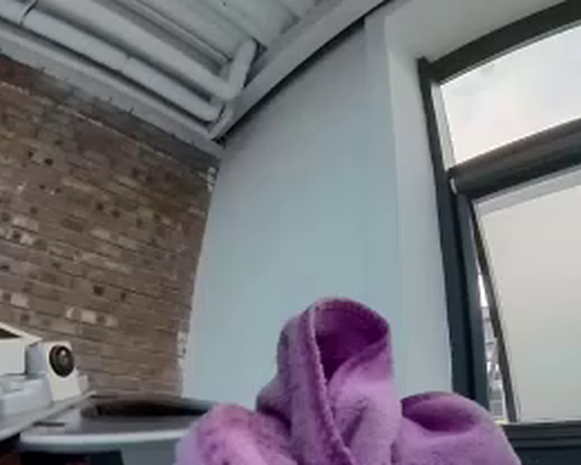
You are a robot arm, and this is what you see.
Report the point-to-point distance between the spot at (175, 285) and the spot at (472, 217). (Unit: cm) Around 128 cm
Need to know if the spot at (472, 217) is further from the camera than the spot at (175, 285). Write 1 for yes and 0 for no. 0
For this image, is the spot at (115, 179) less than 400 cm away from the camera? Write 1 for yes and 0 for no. 1
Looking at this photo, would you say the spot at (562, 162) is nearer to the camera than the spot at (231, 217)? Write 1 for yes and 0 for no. 1
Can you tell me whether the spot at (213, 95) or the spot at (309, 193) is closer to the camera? The spot at (309, 193)
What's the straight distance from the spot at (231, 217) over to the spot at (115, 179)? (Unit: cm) Around 58 cm
